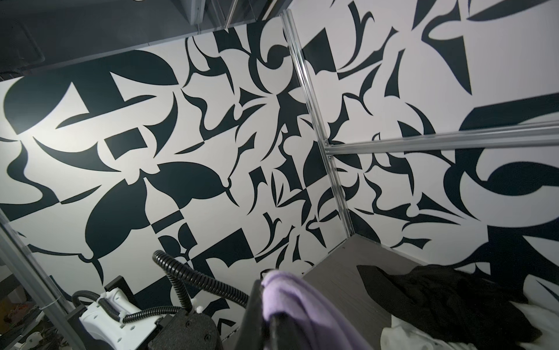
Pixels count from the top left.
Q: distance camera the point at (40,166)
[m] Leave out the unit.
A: 0.531
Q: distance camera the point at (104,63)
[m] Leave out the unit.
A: 0.567
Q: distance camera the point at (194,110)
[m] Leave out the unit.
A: 0.671
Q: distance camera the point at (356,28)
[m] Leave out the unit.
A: 0.572
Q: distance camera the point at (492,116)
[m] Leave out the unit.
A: 0.411
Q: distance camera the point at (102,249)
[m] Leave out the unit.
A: 0.599
